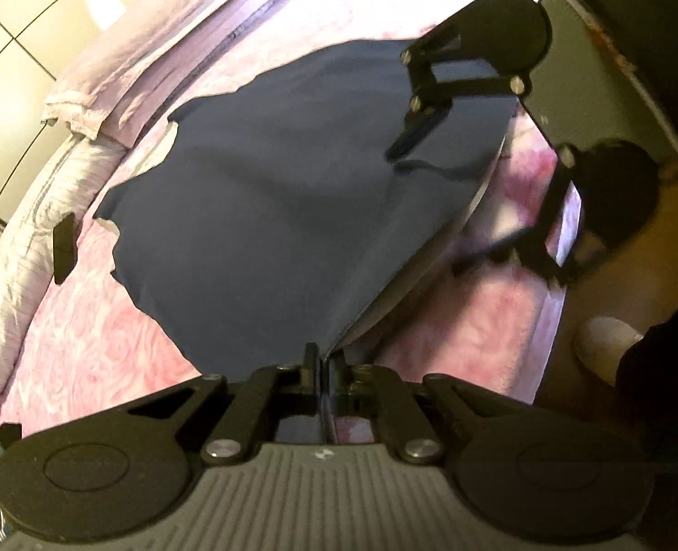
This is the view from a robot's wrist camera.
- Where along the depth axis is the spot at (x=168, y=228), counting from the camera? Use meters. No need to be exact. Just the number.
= 0.40
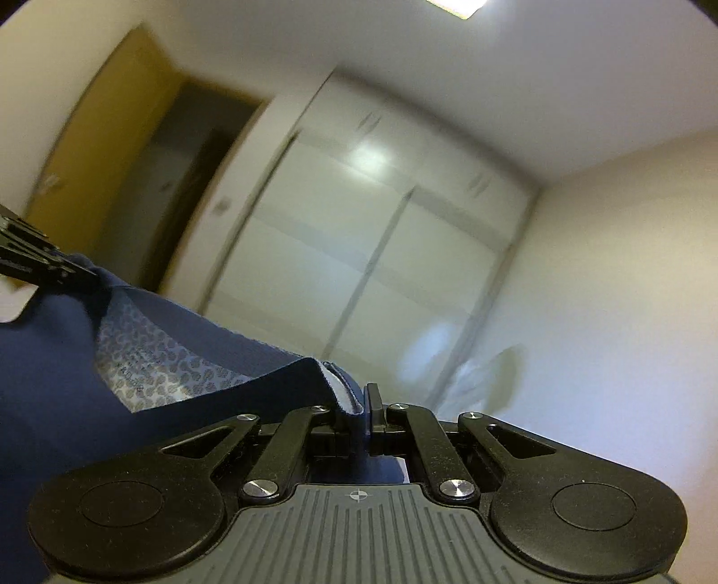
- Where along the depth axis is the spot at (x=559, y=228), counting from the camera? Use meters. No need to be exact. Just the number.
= 2.02
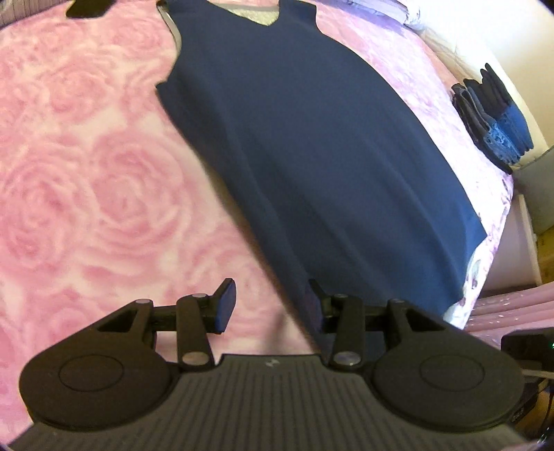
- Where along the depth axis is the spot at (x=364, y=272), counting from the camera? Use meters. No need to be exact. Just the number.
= 0.25
